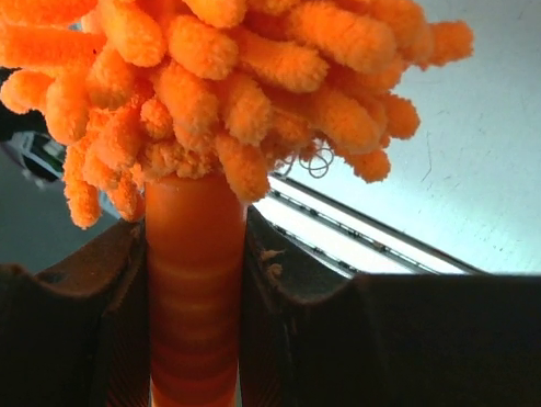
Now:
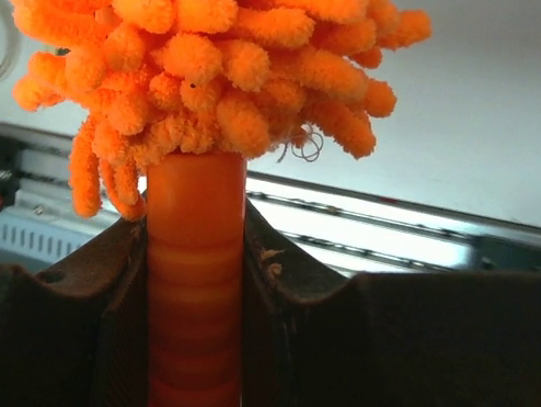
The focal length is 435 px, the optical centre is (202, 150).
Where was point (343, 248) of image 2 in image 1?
hidden
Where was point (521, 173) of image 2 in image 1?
out of view
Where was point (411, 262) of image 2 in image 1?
hidden
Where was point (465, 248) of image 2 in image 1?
hidden
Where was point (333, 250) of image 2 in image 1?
hidden
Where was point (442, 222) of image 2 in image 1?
hidden
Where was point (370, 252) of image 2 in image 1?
hidden
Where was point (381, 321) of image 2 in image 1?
on the gripper
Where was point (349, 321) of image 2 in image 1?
on the gripper
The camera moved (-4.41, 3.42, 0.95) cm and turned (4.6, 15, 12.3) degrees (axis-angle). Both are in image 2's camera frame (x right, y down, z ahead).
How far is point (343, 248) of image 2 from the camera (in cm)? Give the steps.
Same point in image 1: hidden, so can't triangulate
Depth ≈ 36.0 cm
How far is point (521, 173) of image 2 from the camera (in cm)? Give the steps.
Same point in image 1: out of view, so can't triangulate
Depth ≈ 31.9 cm
